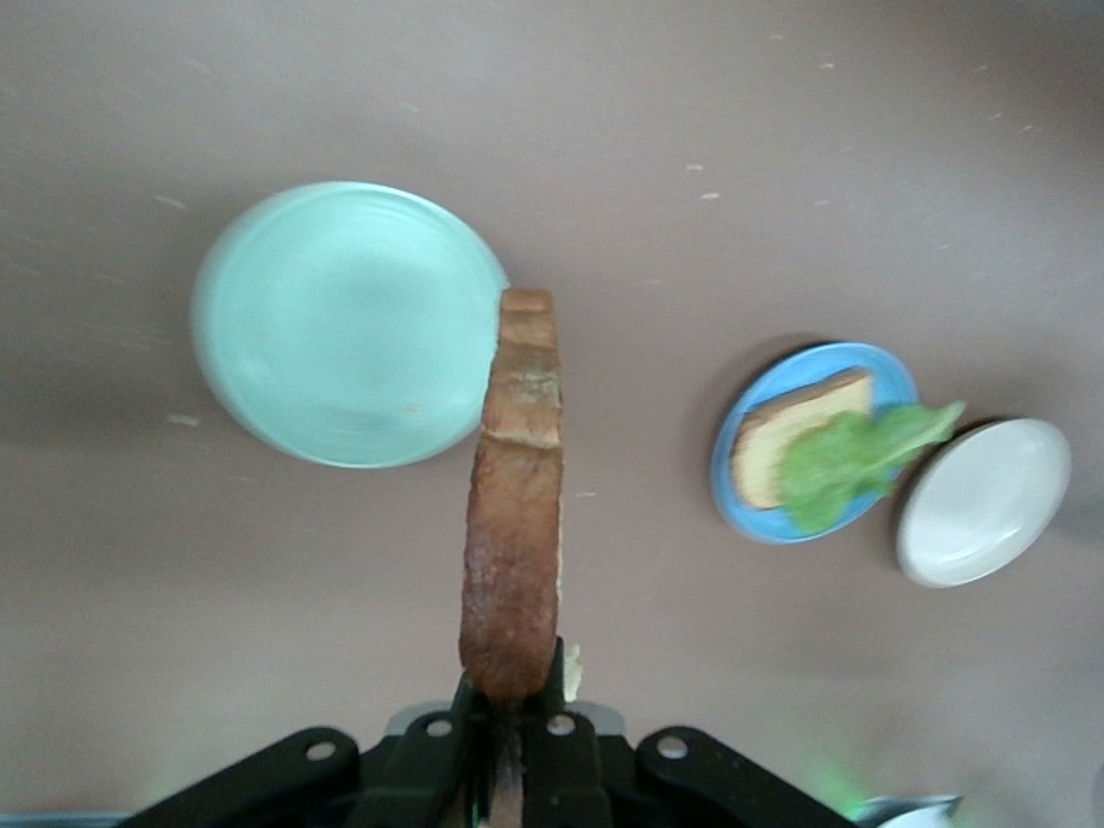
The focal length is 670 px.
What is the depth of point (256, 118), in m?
0.409
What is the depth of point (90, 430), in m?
0.453
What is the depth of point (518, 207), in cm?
46.9
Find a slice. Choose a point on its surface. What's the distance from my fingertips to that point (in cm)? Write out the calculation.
Where the fingertips would meet: at (515, 674), depth ≈ 16.4 cm
Slice: at (514, 501), depth ≈ 13.4 cm
Ahead = object depth - fingertip depth = 13.4 - 16.4 = -3.0 cm
Right of the fingertips ≈ 0.2 cm
Down from the fingertips ≈ -4.6 cm
Total distance = √(ahead² + right² + down²) = √((-3.0)² + 0.2² + (-4.6)²) = 5.5 cm
